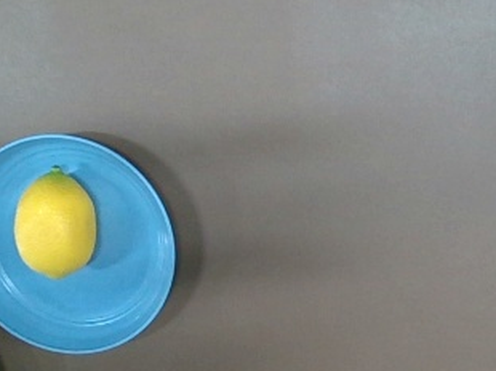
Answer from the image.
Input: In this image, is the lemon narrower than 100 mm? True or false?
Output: true
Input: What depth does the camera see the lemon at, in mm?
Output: 489 mm
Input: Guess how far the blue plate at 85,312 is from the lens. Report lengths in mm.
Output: 562 mm
